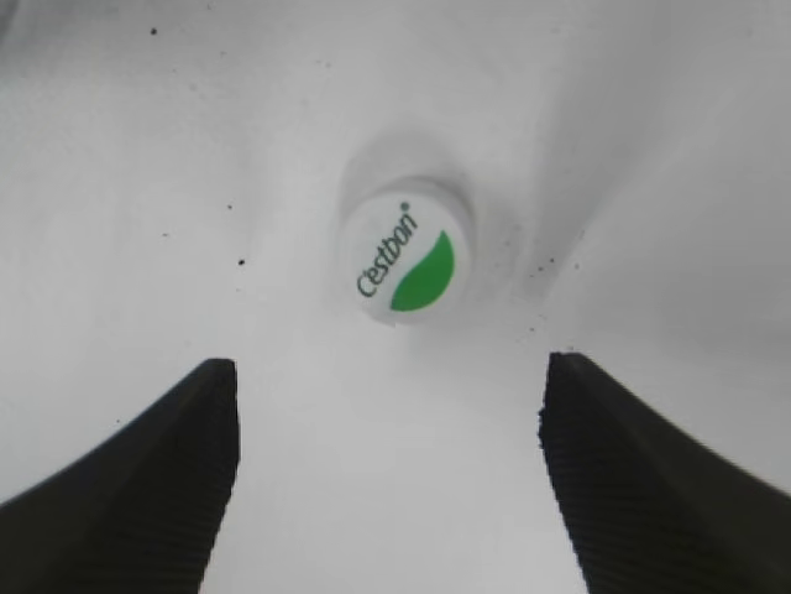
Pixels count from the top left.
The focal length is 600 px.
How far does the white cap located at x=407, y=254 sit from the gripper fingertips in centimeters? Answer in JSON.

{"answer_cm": 3.1}

